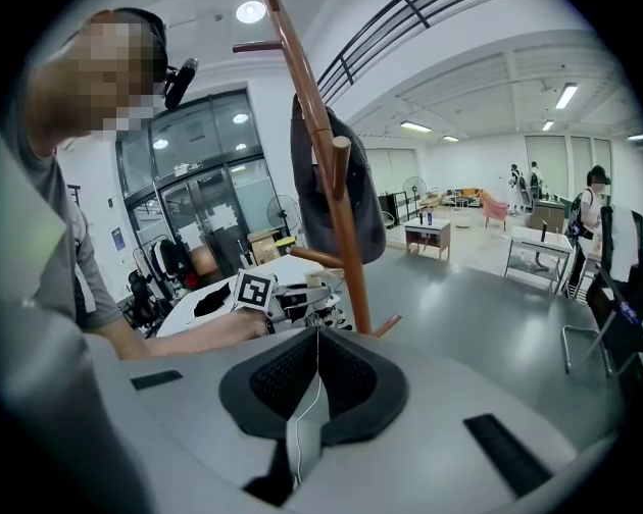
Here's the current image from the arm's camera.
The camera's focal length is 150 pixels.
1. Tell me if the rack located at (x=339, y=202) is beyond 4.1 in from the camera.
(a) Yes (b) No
a
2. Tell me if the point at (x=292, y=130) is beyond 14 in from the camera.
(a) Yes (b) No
b
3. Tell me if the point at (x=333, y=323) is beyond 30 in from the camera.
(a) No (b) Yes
a
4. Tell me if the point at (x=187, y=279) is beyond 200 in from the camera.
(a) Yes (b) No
b
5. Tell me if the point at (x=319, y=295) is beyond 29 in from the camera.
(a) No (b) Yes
a
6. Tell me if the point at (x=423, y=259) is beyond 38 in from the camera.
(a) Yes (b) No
a
